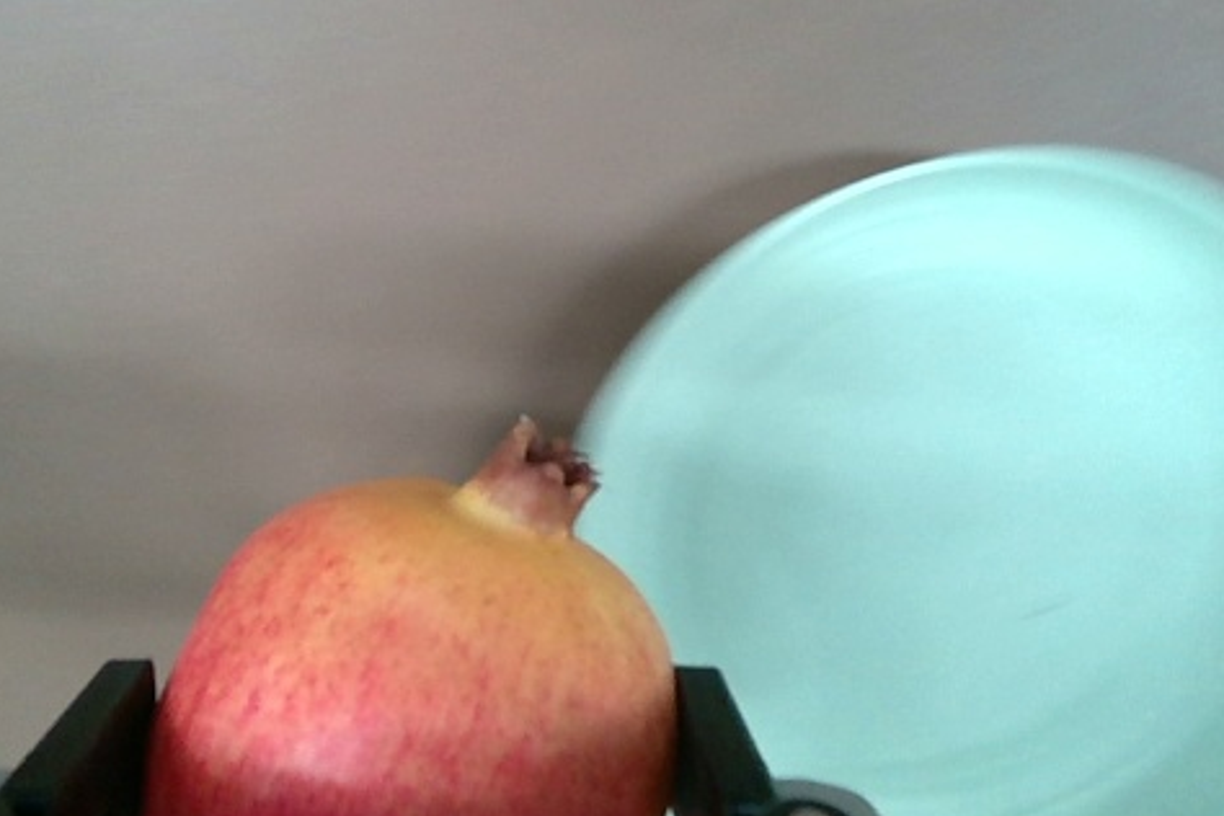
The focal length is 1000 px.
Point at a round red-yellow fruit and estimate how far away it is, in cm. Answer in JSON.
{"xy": [414, 716], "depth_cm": 12.0}
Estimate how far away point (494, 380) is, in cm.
27.3
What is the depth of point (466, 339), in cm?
27.1
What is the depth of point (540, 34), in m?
0.257
